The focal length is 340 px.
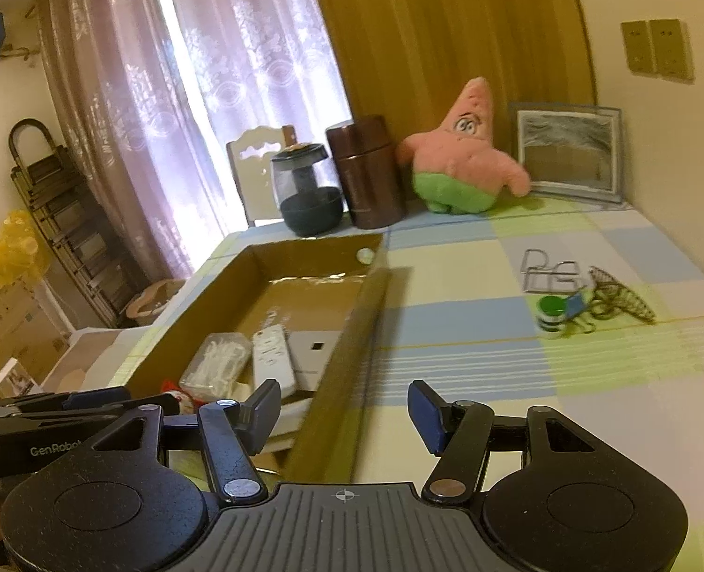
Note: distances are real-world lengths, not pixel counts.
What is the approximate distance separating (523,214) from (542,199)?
7.7cm

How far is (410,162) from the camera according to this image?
1.989ft

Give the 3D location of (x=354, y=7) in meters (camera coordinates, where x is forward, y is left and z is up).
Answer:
(0.493, -0.009, 0.513)

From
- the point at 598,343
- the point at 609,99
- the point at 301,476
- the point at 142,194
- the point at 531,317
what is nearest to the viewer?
the point at 301,476

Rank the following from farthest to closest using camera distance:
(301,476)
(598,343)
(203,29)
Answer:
(203,29)
(598,343)
(301,476)

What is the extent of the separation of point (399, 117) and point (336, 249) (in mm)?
314

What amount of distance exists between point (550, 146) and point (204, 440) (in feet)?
2.197

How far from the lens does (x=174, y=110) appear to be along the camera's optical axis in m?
1.405

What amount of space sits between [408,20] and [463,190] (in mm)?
338

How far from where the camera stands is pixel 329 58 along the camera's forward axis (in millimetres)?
1255

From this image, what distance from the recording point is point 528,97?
0.538 m

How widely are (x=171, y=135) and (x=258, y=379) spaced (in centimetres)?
166.2

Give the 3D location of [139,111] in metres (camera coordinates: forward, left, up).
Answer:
(1.409, 1.088, 0.924)

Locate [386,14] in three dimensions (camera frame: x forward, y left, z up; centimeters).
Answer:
(49.6, -6.5, 49.7)

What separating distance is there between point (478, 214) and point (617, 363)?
1.217 feet

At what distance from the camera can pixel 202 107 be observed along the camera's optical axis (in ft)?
4.592

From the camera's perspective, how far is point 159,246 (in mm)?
1865

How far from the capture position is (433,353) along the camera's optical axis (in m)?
0.338

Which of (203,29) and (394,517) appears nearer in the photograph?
(394,517)

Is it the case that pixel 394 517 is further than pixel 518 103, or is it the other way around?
pixel 518 103

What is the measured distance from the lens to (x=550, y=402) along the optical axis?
251 millimetres

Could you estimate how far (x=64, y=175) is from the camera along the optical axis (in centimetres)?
158.3

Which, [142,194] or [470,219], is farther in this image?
[142,194]
